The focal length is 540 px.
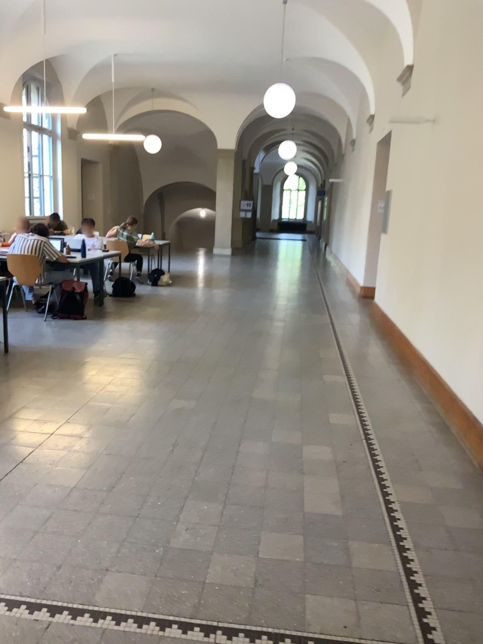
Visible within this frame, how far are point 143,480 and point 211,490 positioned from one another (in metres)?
0.38

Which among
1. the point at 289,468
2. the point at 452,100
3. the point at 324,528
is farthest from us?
the point at 452,100

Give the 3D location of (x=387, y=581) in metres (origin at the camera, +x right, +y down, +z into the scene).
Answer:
(0.60, 1.09, 2.21)

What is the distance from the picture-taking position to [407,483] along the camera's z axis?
303cm

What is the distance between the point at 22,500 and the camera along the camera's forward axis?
2.66m

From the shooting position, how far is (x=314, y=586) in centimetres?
215

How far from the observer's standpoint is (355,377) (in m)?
4.84

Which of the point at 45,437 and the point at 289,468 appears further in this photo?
the point at 45,437

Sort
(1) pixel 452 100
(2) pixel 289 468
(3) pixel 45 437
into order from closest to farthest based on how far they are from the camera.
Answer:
(2) pixel 289 468 < (3) pixel 45 437 < (1) pixel 452 100

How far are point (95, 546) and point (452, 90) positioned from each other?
13.7ft

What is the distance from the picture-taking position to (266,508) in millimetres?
2719

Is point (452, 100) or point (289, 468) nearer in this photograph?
point (289, 468)

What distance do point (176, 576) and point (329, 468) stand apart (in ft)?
4.24

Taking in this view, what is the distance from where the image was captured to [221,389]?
4.38 meters

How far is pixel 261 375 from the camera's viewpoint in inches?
188

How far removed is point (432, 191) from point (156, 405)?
303 centimetres

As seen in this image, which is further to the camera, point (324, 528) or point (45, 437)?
point (45, 437)

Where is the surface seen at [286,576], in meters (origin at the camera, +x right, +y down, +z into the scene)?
(0.19, 1.07, 2.20)

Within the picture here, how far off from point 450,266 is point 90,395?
10.0 feet

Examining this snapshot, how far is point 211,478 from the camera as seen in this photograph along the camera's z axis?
299 centimetres

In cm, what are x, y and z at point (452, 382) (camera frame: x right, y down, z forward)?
(163, 52, 411)

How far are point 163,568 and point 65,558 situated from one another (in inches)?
16.4

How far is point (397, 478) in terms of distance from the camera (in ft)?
10.1
